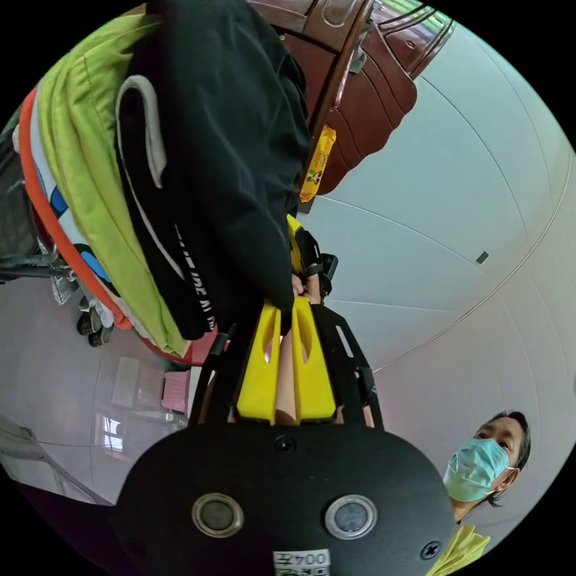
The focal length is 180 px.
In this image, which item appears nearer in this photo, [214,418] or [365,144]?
[214,418]

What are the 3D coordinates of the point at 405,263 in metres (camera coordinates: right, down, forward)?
(0.651, -0.147, 0.904)

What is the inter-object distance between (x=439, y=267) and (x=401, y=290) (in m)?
0.294

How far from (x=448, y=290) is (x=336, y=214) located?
1.152 meters

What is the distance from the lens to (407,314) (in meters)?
1.287

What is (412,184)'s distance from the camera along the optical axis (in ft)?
1.944

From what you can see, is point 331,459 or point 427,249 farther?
point 427,249

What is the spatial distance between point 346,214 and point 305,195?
313mm

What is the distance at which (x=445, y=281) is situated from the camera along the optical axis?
1.030 m

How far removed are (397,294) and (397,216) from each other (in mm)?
581

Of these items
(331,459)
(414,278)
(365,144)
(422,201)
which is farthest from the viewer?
(414,278)

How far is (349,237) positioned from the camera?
2.590 ft

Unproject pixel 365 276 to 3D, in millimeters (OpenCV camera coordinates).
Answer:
(426, -69, 964)

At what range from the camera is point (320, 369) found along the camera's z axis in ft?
0.245

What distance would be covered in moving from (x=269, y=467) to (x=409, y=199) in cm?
91.1

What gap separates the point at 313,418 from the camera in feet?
0.186

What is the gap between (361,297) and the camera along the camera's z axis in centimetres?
109.2

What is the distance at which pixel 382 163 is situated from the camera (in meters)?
0.545

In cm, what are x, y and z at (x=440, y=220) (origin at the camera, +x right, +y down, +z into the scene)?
(75.8, -35.3, 70.0)

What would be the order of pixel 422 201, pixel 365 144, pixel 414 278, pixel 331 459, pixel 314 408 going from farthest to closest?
pixel 414 278 → pixel 422 201 → pixel 365 144 → pixel 314 408 → pixel 331 459

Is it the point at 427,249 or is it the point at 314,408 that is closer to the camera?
the point at 314,408

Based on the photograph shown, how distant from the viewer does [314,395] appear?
6.4 cm

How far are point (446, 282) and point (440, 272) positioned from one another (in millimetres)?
156
